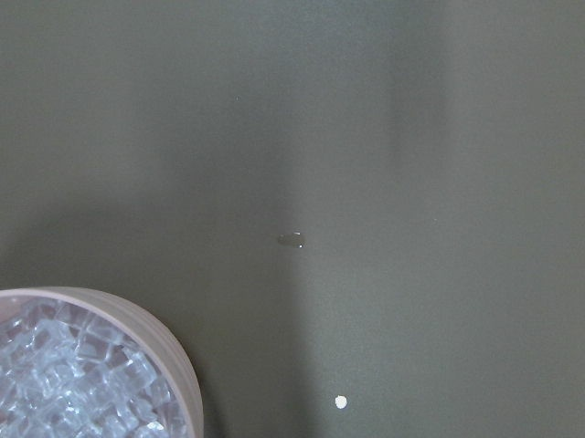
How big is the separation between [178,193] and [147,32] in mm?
127

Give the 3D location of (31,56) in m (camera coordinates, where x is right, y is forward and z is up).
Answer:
(-0.209, 0.336, 0.129)

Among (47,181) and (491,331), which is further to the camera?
(47,181)

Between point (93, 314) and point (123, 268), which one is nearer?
point (93, 314)

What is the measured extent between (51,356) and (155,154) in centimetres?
16.2

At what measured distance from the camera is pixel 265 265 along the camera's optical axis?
13.11 inches

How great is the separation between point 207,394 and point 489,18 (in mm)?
360

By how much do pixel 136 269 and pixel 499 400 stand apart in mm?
303

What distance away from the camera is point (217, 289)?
13.31 inches

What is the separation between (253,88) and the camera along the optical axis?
323 mm

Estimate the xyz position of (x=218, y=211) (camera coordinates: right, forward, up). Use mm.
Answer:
(-59, 333, 5)

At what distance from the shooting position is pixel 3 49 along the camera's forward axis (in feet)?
1.108

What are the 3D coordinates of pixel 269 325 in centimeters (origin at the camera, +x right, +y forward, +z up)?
(-1.9, 33.6, -8.6)

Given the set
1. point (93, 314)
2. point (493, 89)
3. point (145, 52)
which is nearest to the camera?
point (93, 314)

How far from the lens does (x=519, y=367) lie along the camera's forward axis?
12.65 inches

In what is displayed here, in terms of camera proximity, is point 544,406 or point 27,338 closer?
point 27,338

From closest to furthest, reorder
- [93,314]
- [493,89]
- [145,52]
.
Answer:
[93,314] → [493,89] → [145,52]

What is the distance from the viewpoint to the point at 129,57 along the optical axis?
0.329 meters

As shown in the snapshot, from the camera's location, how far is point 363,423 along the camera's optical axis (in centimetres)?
33.5

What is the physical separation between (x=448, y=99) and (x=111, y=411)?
0.325 meters

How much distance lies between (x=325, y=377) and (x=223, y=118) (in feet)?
0.719

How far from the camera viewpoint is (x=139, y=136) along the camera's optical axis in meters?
0.333

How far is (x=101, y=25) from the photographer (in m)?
0.329
